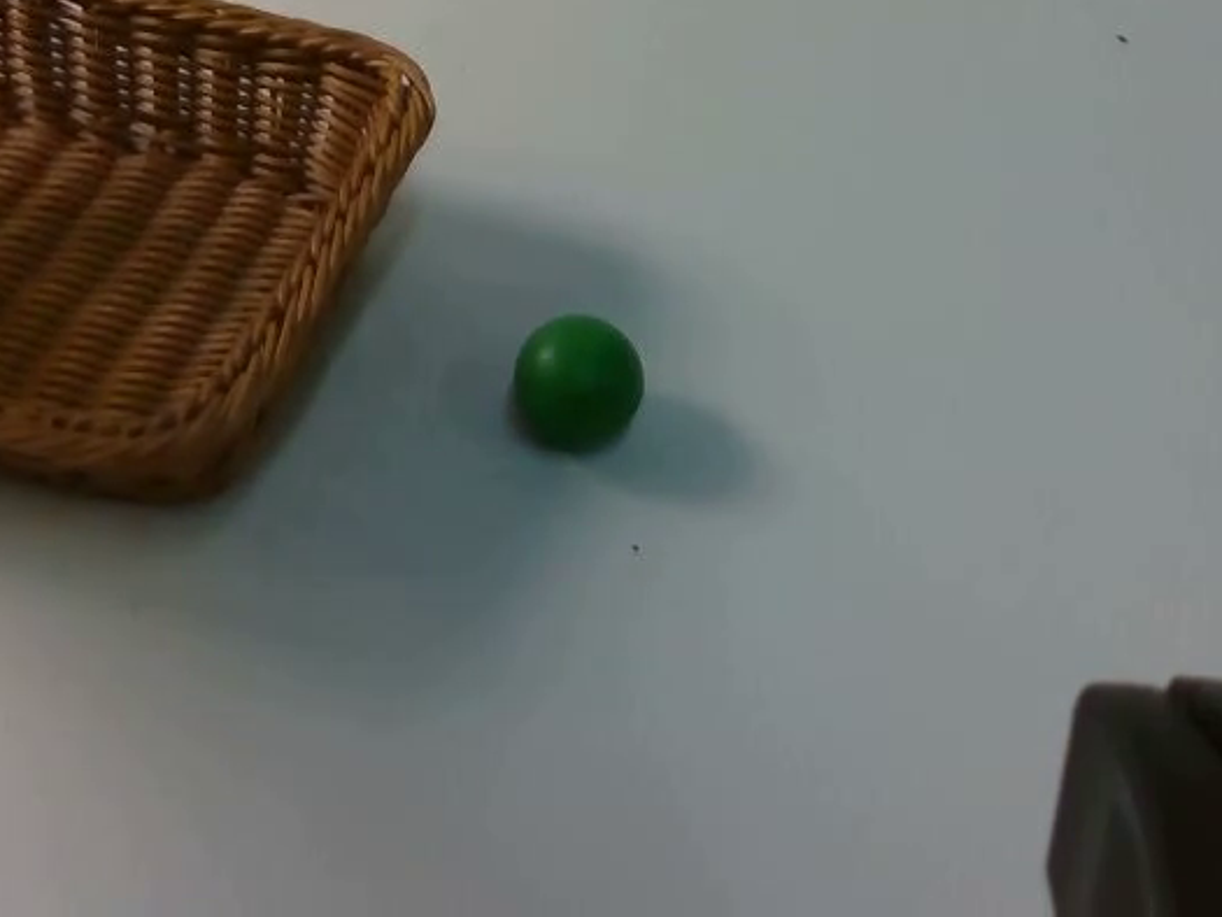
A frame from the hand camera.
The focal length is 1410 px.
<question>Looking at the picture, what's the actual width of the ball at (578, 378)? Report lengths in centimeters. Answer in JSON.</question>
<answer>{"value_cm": 4.5}</answer>
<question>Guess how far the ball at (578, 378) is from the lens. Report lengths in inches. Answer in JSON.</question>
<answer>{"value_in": 18.6}</answer>
